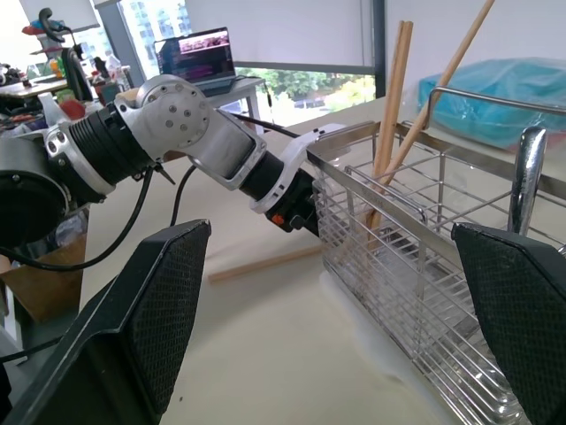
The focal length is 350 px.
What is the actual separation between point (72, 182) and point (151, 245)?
0.789ft

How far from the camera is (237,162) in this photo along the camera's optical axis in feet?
1.044

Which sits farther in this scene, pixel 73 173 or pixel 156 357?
pixel 73 173

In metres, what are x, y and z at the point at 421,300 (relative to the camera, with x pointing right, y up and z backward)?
(0.089, -0.055, -0.215)

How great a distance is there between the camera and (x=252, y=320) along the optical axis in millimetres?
329

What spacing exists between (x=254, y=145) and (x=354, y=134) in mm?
89

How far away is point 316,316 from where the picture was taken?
323mm

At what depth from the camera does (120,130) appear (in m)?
0.273

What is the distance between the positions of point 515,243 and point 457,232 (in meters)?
0.025

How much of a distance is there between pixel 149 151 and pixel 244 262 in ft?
0.562

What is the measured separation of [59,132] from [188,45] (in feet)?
3.882

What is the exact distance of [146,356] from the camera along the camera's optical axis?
6.2 centimetres

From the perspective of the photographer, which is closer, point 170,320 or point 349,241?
point 170,320

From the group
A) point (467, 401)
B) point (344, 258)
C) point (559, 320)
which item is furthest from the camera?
point (344, 258)

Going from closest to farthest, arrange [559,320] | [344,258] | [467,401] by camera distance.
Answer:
1. [559,320]
2. [467,401]
3. [344,258]

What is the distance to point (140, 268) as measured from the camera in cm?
6.9

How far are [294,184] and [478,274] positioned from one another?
25.0 centimetres

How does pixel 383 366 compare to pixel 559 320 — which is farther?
pixel 383 366

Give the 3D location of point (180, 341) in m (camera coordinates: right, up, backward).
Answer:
(-0.021, -0.029, -0.077)

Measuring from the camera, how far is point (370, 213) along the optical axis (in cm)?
26.3

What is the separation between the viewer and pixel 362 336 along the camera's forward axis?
0.297m

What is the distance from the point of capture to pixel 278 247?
0.415 m

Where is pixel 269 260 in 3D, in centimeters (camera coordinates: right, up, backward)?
(-0.9, -5.5, -39.3)
